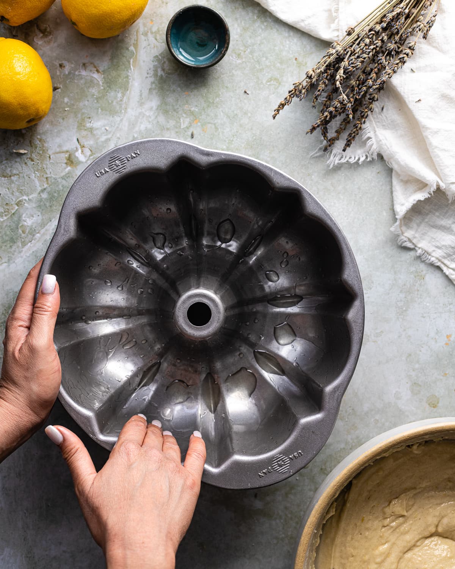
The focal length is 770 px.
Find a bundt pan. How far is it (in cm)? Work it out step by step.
Location: (203, 307)
Edges: (95, 161), (317, 451)
Span in the image = √((317 - 95)² + (451 - 161)²) = 365 px
Actual span ≈ 27.2 cm
Distance from the camera = focal length × actual span / span in the image = 770 × 27.2 / 365 = 57.4 cm
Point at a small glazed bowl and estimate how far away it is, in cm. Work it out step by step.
Location: (198, 36)
Edges: (171, 17), (224, 55)
Span in the image = √((224 - 171)² + (55 - 17)²) = 65 px
Actual span ≈ 5.0 cm
Distance from the camera = focal length × actual span / span in the image = 770 × 5.0 / 65 = 59.2 cm
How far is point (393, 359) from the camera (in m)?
0.610
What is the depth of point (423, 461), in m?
0.579
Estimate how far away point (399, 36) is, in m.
0.555
